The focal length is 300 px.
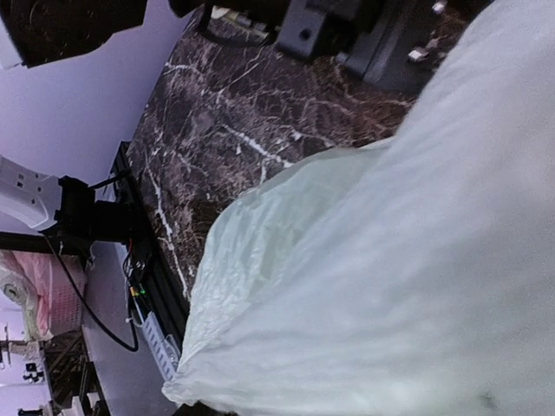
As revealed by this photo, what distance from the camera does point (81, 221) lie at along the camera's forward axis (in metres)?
0.34

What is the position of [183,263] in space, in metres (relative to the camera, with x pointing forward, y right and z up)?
(0.326, -0.099, -0.062)

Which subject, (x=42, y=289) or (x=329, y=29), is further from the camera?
(x=42, y=289)

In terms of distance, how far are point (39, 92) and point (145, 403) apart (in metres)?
0.57

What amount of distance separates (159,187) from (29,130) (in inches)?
13.07

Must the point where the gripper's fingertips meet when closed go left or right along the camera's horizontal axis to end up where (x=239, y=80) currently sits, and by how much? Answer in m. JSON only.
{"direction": "left", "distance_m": 0.033}

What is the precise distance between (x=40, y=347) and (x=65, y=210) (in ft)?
10.32

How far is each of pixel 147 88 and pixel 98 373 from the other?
663 mm

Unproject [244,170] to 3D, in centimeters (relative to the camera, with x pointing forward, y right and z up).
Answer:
(27.4, -2.4, 3.6)

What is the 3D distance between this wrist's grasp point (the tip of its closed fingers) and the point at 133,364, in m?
0.44

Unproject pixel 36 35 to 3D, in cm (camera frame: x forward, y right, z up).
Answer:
(10.1, -11.9, 8.8)

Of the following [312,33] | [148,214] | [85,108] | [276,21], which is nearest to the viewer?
[312,33]

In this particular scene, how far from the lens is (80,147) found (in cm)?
51.3

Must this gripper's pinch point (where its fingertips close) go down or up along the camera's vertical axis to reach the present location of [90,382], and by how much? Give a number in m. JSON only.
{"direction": "down", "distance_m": 0.412}

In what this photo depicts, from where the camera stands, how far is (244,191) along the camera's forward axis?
270 millimetres

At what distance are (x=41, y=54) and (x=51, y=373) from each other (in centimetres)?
356.3

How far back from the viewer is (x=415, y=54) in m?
0.09

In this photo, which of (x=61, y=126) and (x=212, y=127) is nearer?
(x=212, y=127)

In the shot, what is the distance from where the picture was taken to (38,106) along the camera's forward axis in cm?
41.1

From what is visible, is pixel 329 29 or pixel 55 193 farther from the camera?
pixel 55 193

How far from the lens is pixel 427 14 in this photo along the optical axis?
0.08m

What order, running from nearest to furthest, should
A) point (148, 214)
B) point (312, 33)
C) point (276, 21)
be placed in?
1. point (312, 33)
2. point (276, 21)
3. point (148, 214)

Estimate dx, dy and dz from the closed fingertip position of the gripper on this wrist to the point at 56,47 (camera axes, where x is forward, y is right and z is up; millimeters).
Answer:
(20, -114, 138)

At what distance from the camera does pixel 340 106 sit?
0.21m

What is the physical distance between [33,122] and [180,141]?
1.131ft

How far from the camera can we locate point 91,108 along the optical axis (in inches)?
18.88

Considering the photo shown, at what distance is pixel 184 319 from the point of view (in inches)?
12.23
